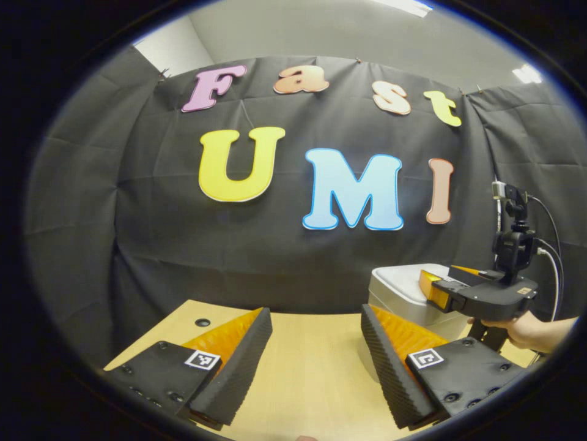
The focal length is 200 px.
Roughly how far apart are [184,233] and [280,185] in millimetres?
417

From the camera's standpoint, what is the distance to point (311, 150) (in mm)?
641

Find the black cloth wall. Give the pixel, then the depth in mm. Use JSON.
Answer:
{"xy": [168, 245], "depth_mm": 665}

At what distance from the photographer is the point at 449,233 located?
2.090 feet

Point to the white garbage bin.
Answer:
[397, 294]

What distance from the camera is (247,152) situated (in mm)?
667

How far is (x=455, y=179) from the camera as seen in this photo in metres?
0.62

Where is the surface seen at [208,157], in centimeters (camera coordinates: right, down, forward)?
(-32.2, -26.8, 65.0)

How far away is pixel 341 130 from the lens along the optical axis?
2.120 feet

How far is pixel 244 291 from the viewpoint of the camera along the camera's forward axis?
67.4 centimetres

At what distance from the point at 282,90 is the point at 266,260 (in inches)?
30.53

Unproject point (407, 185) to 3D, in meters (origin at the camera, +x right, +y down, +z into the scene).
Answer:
(0.422, -0.154, 0.632)

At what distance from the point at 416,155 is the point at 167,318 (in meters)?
1.21

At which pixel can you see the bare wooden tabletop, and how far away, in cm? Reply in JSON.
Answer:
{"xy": [308, 373], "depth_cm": 34.5}

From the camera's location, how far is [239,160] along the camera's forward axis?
0.67 m

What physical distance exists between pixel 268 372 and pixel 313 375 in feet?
0.37

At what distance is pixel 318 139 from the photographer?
65.8 centimetres
